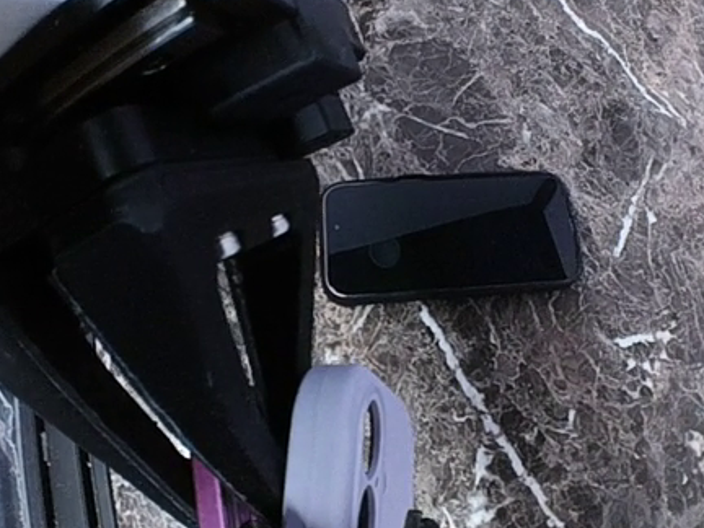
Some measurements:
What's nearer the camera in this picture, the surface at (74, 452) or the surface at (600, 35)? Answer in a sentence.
It's the surface at (74, 452).
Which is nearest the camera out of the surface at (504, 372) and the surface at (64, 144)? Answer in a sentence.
The surface at (64, 144) is the nearer one.
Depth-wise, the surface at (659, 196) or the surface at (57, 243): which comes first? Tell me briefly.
the surface at (57, 243)
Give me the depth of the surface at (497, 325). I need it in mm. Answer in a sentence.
It's 304mm away.
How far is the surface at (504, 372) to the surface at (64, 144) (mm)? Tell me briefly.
Roughly 268mm.
